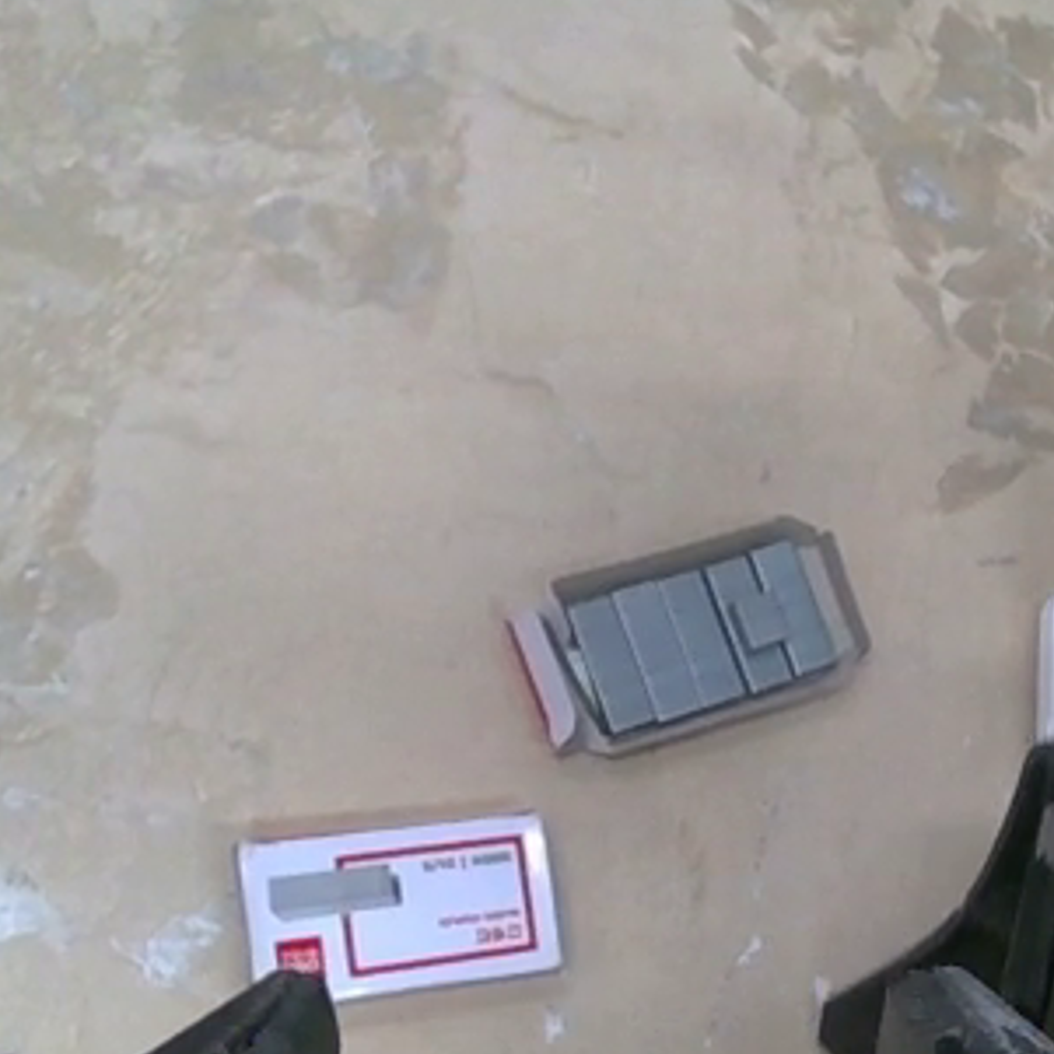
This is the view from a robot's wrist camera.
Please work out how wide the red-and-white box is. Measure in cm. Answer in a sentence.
The breadth of the red-and-white box is about 3.6 centimetres.
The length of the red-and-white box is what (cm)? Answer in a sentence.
End to end, the red-and-white box spans about 6.8 centimetres.
